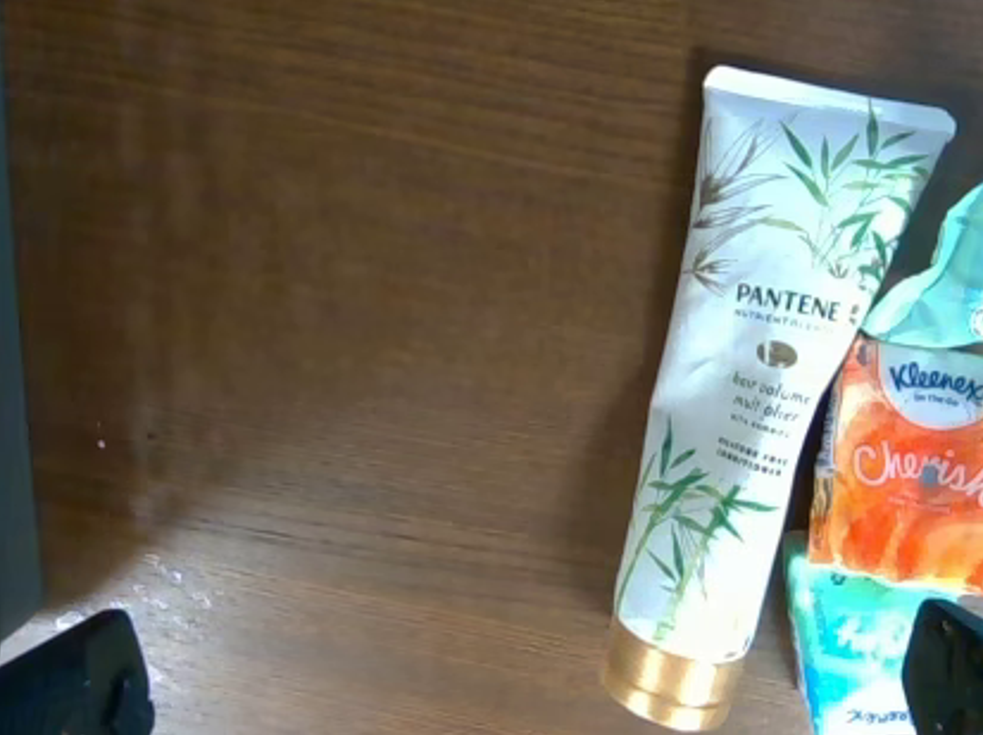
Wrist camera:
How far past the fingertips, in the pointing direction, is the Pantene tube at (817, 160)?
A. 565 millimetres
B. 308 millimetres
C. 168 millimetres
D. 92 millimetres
C
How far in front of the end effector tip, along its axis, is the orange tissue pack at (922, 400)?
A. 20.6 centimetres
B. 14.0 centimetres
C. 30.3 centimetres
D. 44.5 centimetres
B
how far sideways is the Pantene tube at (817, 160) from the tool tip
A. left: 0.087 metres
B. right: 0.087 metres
B
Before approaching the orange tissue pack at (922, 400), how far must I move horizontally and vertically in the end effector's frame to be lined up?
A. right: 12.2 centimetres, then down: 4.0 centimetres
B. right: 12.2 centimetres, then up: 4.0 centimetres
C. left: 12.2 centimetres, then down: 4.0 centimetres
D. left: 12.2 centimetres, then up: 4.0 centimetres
A
